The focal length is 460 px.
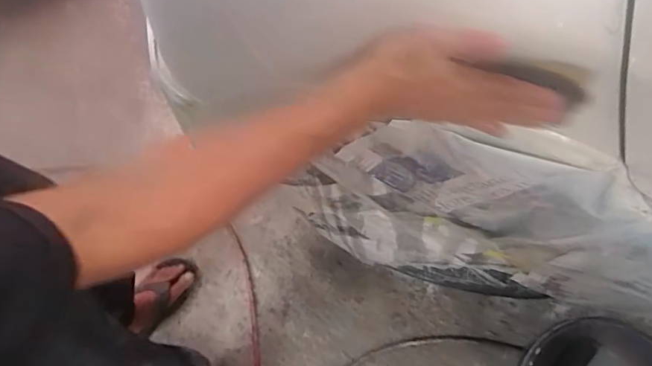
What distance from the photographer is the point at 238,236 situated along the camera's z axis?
1.254m

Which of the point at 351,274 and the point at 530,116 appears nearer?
the point at 530,116

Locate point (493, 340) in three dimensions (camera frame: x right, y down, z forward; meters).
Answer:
(0.405, 0.381, 1.072)

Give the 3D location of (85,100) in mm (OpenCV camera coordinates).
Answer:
(-599, -210, 1281)

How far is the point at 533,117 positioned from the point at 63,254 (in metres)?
0.361

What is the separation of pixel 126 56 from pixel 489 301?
1.203 meters

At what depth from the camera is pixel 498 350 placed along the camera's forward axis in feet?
3.471

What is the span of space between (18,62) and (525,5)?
1.317 m

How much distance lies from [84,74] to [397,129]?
3.665 ft

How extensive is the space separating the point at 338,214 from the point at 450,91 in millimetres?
514

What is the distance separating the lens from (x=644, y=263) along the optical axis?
0.594 metres

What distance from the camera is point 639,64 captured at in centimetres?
31.4

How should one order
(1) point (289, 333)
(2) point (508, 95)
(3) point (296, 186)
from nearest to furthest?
(2) point (508, 95)
(3) point (296, 186)
(1) point (289, 333)

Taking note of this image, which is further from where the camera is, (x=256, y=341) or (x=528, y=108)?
(x=256, y=341)

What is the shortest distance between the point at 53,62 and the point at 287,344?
944mm

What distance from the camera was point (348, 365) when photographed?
1090mm

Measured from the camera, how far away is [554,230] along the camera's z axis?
553 millimetres

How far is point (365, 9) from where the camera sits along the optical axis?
39.4 centimetres

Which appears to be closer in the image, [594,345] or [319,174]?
[319,174]

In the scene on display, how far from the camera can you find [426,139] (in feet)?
1.587

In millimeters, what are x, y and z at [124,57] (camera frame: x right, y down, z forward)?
(-559, -354, 1410)

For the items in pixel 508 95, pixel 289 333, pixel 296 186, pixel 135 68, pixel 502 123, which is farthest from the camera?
pixel 135 68

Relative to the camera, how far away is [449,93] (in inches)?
14.89
